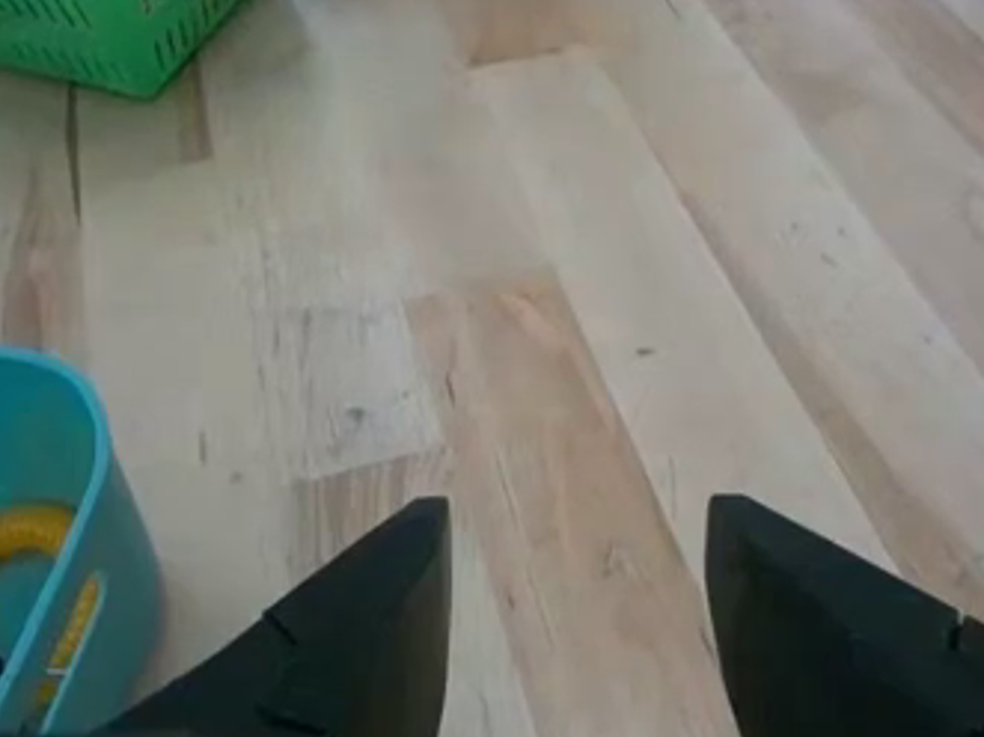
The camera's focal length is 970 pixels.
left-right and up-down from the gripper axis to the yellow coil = Left 12 centimetres, then down 6 centimetres.
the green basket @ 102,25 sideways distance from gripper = Left 13 centimetres.
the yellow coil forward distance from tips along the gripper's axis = 10 centimetres.
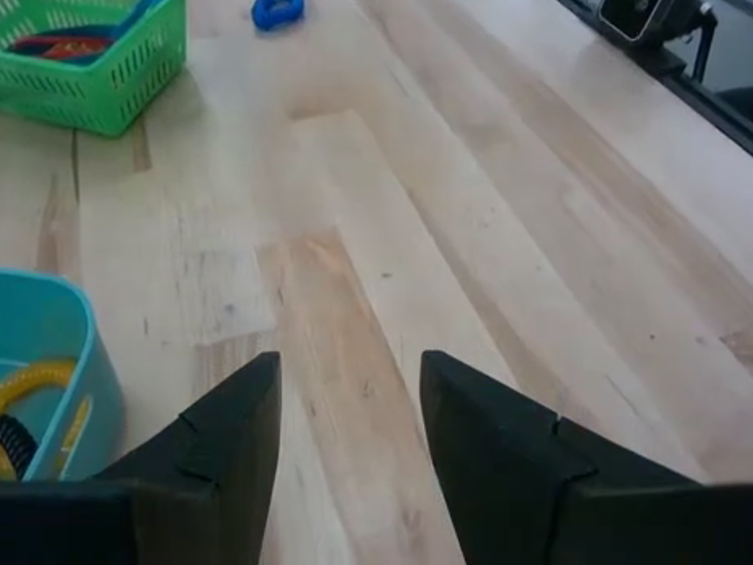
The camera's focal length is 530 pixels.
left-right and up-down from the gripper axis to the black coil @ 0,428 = Left 12 centimetres, then down 6 centimetres.
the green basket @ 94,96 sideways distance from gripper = Left 13 centimetres.
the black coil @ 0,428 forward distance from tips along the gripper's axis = 6 centimetres.
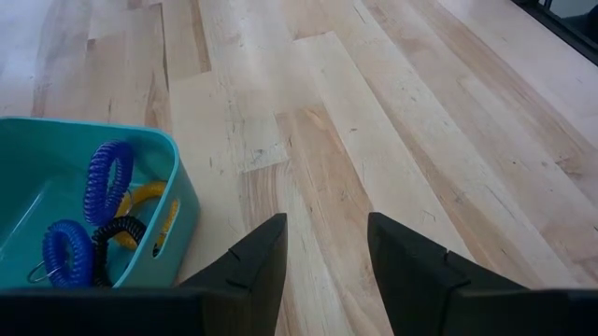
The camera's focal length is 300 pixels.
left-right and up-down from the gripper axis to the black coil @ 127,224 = Left 12 centimetres, then down 4 centimetres.
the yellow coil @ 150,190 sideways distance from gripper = Left 12 centimetres.
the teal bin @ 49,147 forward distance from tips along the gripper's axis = 11 centimetres.
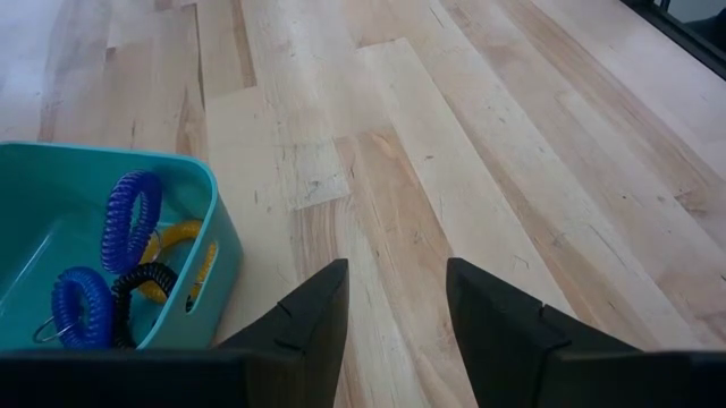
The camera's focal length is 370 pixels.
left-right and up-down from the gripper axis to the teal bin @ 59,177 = Left 19 centimetres, then up 0 centimetres.
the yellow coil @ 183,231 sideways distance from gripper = Left 12 centimetres.
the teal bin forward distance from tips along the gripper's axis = 10 centimetres.
